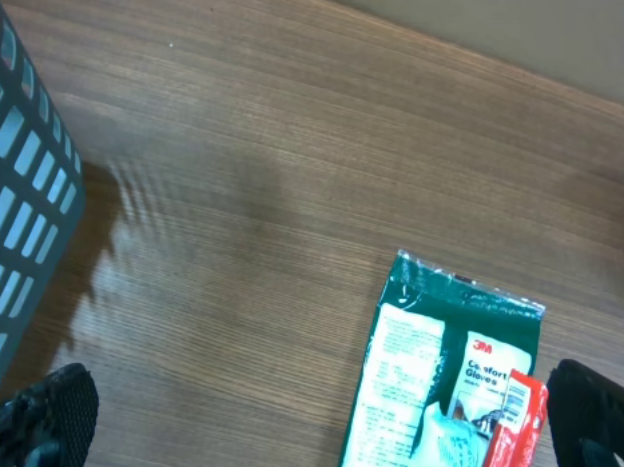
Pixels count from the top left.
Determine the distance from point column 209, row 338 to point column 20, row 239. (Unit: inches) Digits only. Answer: 6
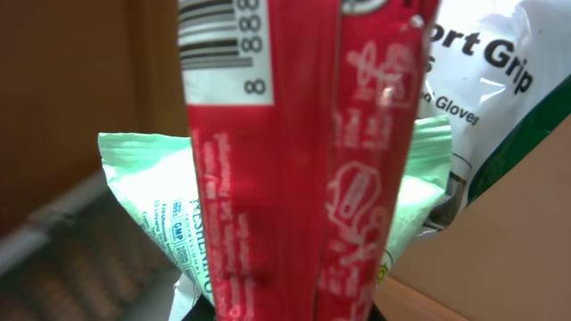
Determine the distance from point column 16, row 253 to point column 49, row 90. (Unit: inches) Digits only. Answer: 10
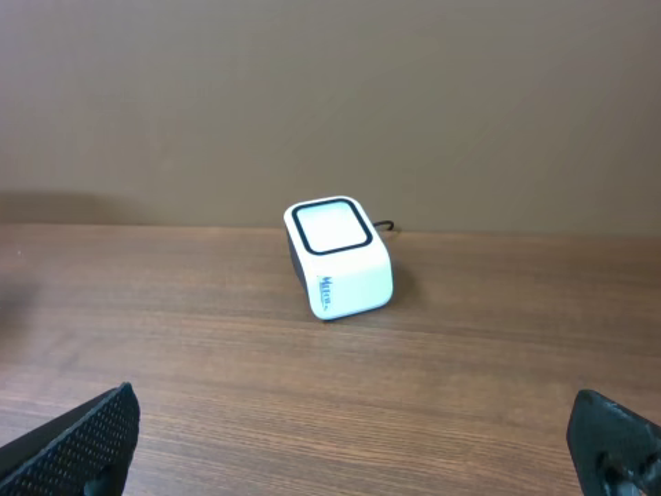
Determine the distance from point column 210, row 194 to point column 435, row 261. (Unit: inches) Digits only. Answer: 14
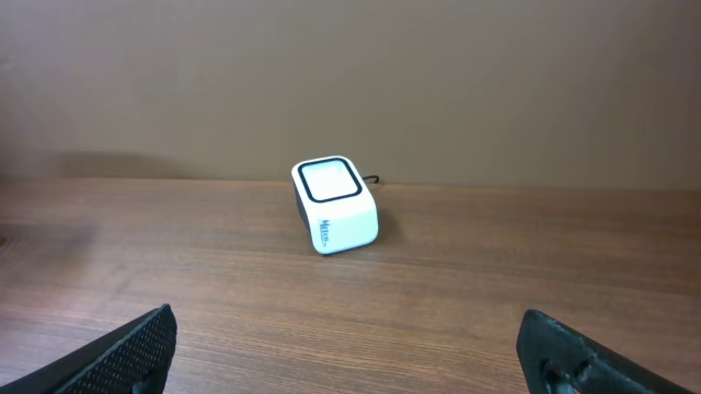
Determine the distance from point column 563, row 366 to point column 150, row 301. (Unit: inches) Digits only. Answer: 17
